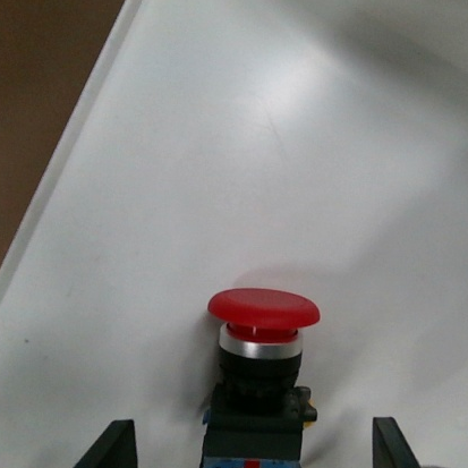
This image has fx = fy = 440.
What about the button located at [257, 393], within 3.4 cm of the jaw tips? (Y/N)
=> Y
